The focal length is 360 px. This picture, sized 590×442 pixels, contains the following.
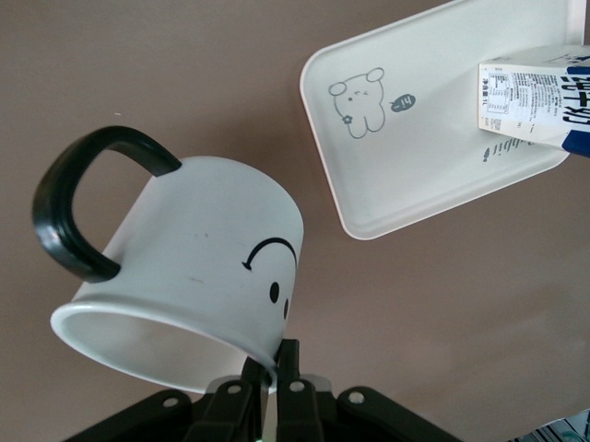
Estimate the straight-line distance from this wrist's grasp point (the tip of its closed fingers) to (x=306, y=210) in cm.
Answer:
26.2

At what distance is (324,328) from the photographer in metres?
0.495

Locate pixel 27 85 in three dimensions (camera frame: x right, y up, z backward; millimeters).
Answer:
(-237, 123, -311)

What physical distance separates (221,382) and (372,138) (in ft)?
1.051

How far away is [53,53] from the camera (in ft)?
0.999

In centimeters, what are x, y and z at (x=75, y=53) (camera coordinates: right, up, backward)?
(-19.3, 14.9, -30.7)

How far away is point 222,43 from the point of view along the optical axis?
325 millimetres

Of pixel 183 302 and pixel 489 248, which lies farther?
pixel 489 248

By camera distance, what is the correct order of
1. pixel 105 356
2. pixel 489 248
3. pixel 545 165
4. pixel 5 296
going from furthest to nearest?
pixel 489 248 → pixel 545 165 → pixel 5 296 → pixel 105 356

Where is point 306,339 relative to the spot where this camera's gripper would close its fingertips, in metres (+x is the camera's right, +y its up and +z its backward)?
(0.022, -0.097, -0.333)

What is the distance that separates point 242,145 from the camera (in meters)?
0.368

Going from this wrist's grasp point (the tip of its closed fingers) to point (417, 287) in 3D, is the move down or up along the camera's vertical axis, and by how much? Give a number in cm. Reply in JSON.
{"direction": "down", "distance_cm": 2.5}

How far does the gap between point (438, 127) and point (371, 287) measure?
0.218 meters

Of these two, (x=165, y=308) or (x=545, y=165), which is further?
(x=545, y=165)

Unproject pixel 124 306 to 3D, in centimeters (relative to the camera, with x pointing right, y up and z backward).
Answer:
(-5.3, -2.5, -10.8)

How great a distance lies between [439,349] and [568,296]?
0.225 metres

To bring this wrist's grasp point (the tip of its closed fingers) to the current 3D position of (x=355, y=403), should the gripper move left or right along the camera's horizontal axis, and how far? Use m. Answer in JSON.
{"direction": "right", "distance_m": 0.027}

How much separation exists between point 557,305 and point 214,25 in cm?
63.2

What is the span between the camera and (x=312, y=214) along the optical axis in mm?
416

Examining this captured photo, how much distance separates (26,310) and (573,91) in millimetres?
584

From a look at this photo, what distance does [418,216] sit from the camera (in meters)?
0.436

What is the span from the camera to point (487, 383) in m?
0.623

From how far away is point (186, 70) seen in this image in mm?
329

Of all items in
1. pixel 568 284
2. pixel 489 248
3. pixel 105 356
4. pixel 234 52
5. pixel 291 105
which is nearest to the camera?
pixel 105 356

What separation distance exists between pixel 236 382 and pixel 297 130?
29.4 cm

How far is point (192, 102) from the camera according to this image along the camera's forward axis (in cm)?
34.1
